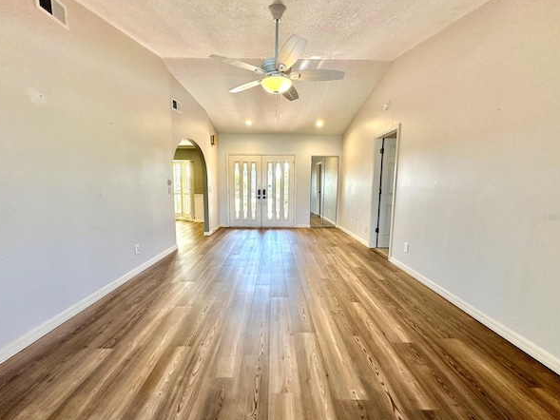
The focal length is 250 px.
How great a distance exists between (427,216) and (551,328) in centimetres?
162

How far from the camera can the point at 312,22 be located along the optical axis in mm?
2755

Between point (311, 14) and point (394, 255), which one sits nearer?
point (311, 14)

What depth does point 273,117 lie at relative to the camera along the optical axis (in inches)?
235

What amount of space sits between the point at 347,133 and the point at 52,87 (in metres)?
5.91

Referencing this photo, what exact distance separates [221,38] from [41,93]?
2.00 m

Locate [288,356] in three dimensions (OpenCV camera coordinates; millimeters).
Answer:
(61, 1081, 1780)

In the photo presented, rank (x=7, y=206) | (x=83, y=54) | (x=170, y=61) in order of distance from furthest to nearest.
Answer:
(x=170, y=61) > (x=83, y=54) > (x=7, y=206)

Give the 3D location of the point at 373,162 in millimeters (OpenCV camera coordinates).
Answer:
(1796, -905, 4831)

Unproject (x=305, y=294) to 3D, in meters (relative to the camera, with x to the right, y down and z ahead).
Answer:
(0.29, 0.97, 2.81)

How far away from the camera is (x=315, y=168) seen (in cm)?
1048

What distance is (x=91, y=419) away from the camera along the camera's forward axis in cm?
126

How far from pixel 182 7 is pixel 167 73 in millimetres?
1794

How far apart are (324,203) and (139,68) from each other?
7094 mm

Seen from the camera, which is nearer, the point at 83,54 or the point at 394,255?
the point at 83,54

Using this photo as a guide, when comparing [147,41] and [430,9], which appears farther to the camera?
[147,41]

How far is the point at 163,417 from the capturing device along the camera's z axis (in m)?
1.29

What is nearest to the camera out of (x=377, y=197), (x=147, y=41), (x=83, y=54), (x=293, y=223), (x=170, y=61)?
(x=83, y=54)

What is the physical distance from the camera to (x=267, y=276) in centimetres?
335

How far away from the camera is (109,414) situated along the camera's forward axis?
1.29m

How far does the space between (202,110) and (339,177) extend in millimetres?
4024

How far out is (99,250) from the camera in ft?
8.51

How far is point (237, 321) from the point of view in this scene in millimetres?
2231
